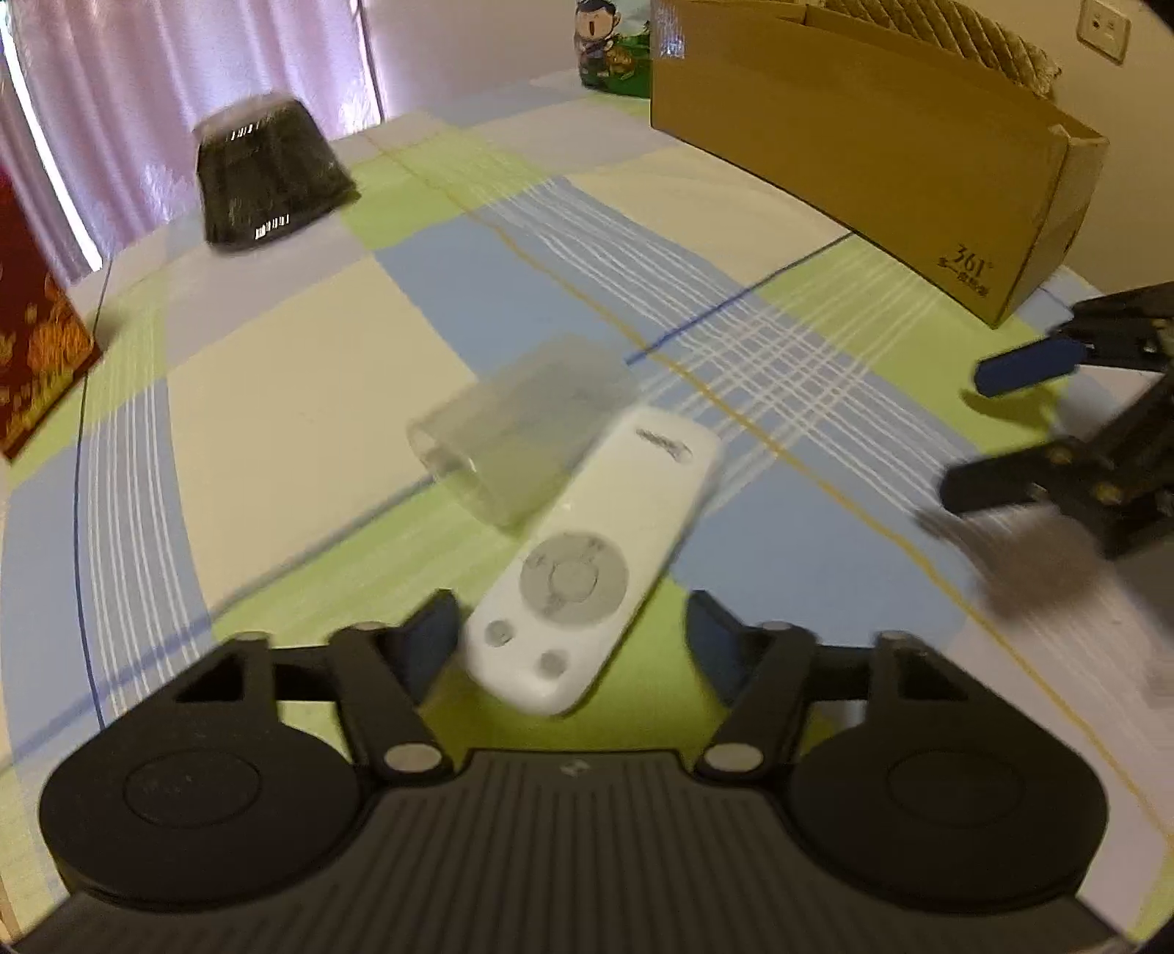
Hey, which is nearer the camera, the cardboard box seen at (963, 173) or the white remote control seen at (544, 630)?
The nearer one is the white remote control.

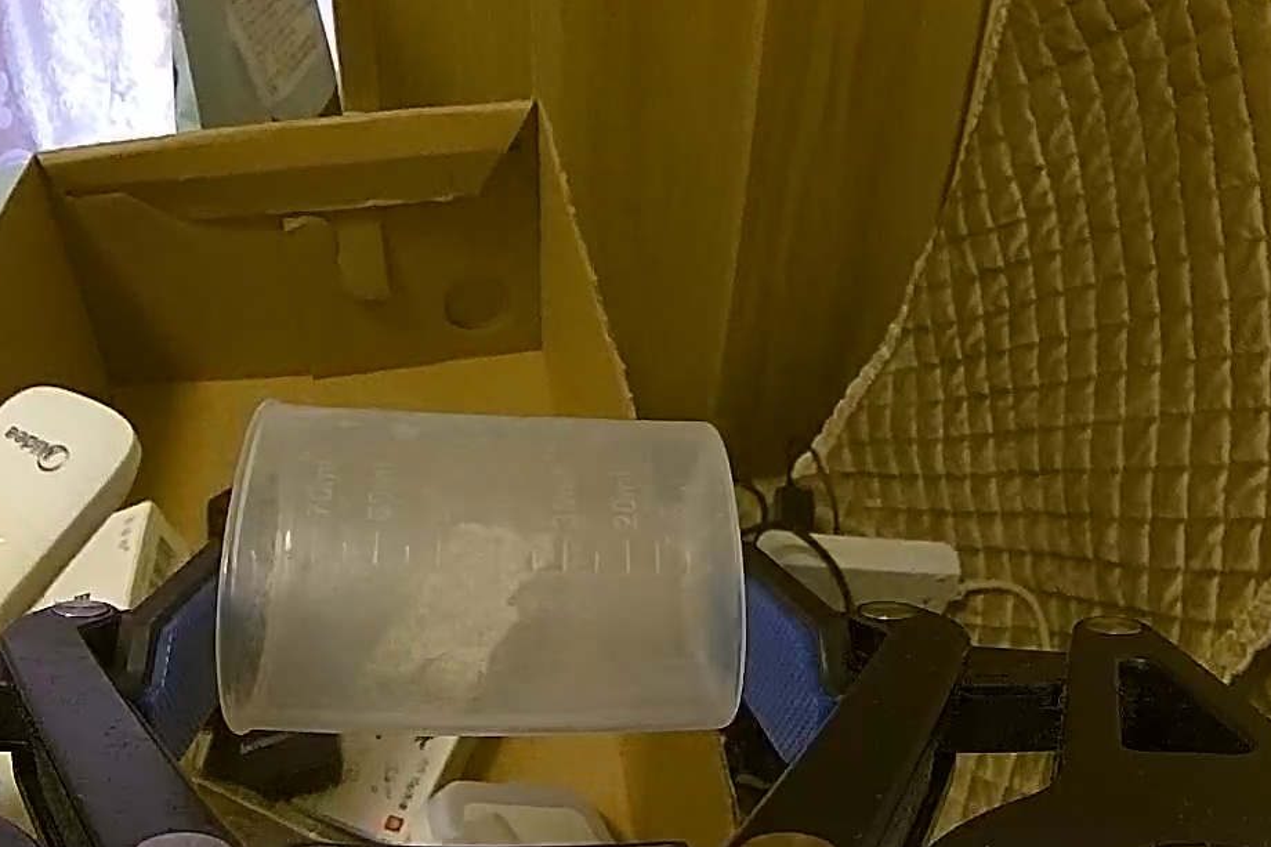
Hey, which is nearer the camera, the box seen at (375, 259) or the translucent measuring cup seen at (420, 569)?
The nearer one is the translucent measuring cup.

